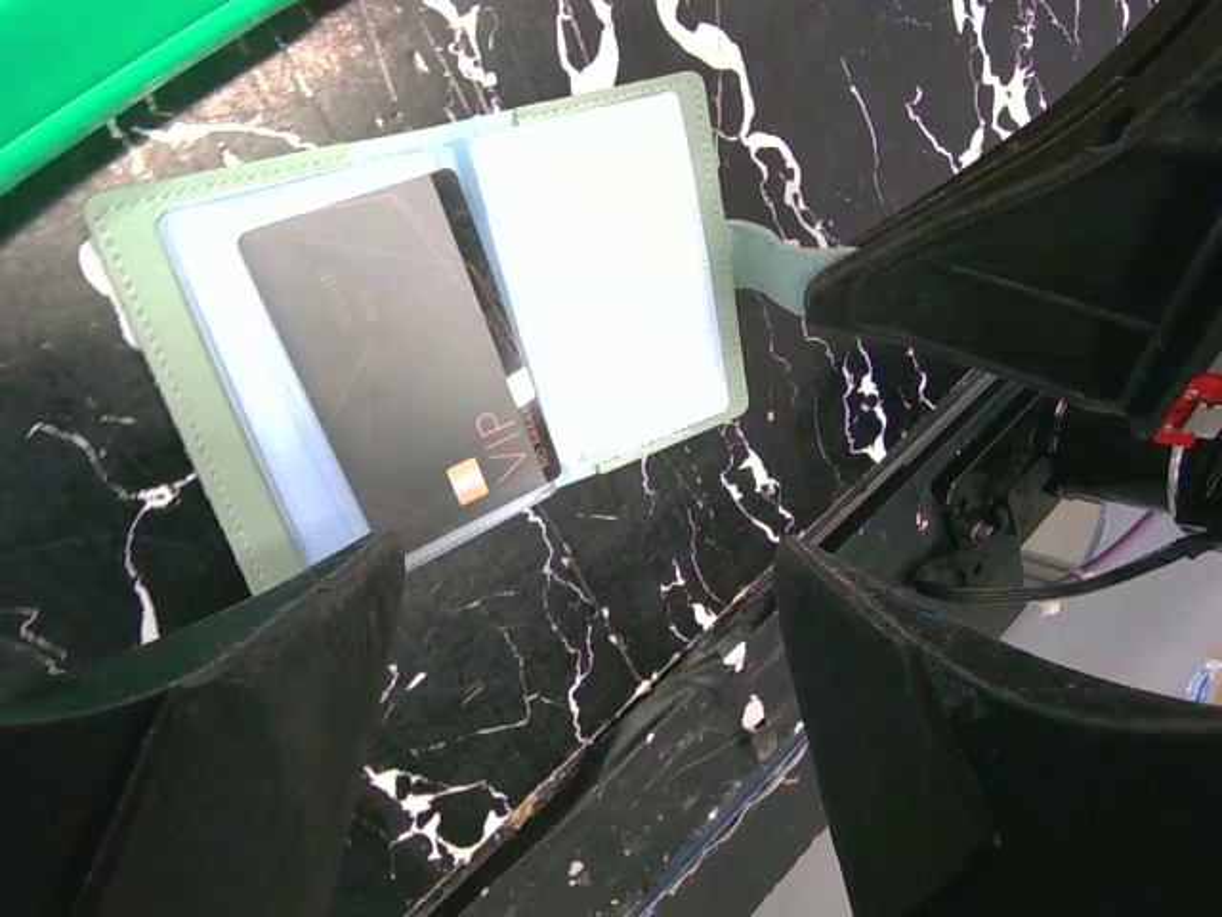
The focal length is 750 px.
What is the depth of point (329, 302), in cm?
17.4
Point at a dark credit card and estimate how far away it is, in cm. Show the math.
Pixel: (363, 281)
Edges: (332, 205), (457, 527)
Span in pixels = sqrt((457 - 332)^2 + (527 - 205)^2) = 345 px
Physical span: about 8.5 cm
Depth = focal length * physical span / span in pixels = 750 * 8.5 / 345 = 18.5 cm
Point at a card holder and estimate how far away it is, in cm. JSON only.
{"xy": [592, 190], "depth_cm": 20.0}
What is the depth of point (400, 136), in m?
0.183
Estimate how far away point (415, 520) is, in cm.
19.5
